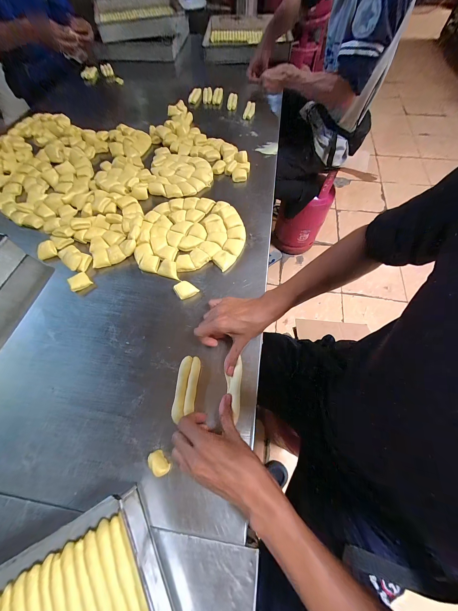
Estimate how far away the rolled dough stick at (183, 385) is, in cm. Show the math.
Edges: (187, 356), (176, 424)
Actual size ~ 11.7 cm
Size in pixels = sqrt((187 - 176)**2 + (424 - 356)**2) = 69 px
Focal length ~ 220 px
Depth = focal length * actual size / size in pixels = 220 * 11.7 / 69 = 37.3 cm
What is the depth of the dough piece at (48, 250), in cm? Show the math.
Edges: (47, 239), (47, 260)
Actual size ~ 4.8 cm
Size in pixels = 260 - 239 = 21 px
Depth = focal length * actual size / size in pixels = 220 * 4.8 / 21 = 50.3 cm
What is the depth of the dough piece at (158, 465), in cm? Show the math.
Edges: (150, 452), (165, 475)
Actual size ~ 4.0 cm
Size in pixels = sqrt((165 - 150)**2 + (475 - 452)**2) = 27 px
Depth = focal length * actual size / size in pixels = 220 * 4.0 / 27 = 32.6 cm
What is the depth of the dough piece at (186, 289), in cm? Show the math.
Edges: (177, 296), (194, 285)
Actual size ~ 4.1 cm
Size in pixels = sqrt((194 - 177)**2 + (296 - 285)**2) = 20 px
Depth = focal length * actual size / size in pixels = 220 * 4.1 / 20 = 45.1 cm
